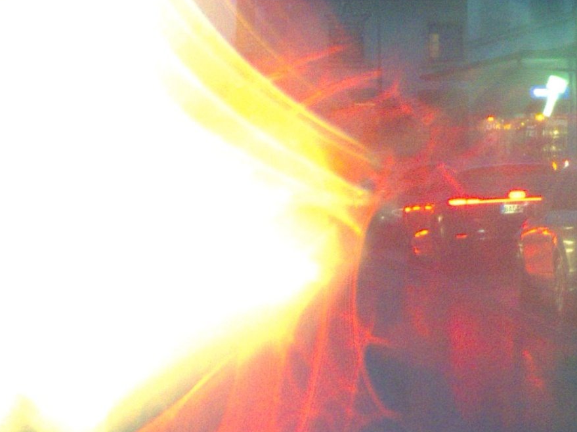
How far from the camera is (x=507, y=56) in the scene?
56.9m

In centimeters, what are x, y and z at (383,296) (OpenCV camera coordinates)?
(161, 136, 3799)

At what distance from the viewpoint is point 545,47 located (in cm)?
5308

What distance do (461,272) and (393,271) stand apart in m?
9.22

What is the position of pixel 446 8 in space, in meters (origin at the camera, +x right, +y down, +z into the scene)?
(4.90, -6.41, 69.67)

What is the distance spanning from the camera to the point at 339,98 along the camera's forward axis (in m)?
69.7

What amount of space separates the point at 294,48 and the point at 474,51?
5647 millimetres

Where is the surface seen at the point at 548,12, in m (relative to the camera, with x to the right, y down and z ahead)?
(6.11, -4.77, 52.73)

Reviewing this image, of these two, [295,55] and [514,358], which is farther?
[295,55]

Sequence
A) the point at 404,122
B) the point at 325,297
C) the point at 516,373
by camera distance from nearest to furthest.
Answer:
the point at 516,373 → the point at 325,297 → the point at 404,122

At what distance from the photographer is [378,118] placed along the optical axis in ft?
192

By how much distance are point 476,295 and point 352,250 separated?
11168 mm

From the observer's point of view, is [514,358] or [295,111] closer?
[514,358]

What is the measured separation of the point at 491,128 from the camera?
58.4m

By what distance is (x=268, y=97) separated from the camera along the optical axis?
69615 millimetres

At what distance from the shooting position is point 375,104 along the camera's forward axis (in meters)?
58.3

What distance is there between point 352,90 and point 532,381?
4132 cm

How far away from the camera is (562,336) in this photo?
1971 cm

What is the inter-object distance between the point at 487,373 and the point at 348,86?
41.4m

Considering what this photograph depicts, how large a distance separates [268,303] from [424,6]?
3152 cm

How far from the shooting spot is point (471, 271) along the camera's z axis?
94.7 ft

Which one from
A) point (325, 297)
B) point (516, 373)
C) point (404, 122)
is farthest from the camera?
point (404, 122)

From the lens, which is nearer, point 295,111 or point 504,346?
point 504,346
